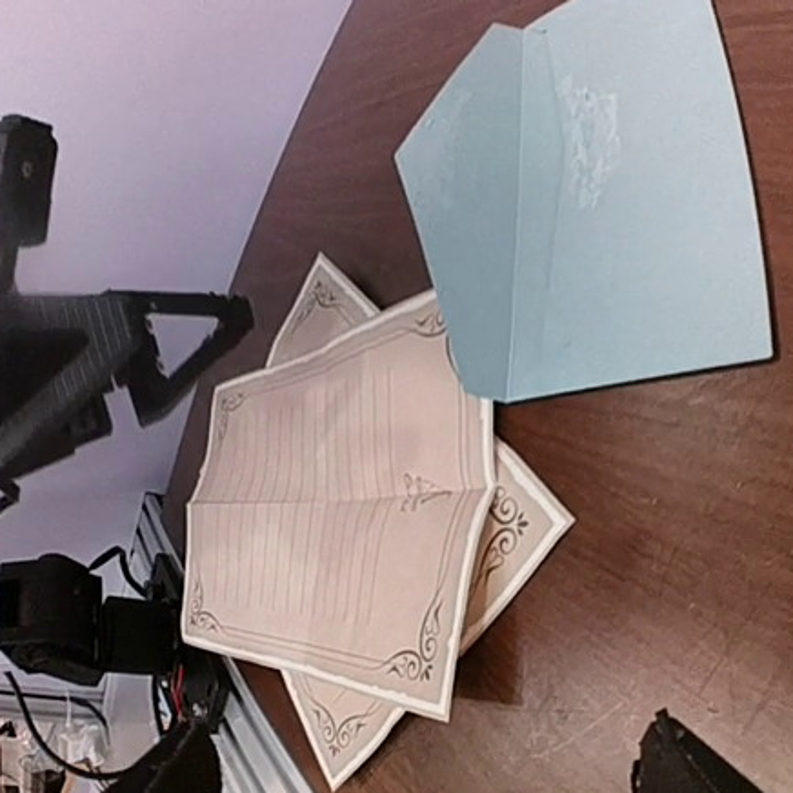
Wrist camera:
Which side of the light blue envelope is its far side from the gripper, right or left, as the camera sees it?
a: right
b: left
a
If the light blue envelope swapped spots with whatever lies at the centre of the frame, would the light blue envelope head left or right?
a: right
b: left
b
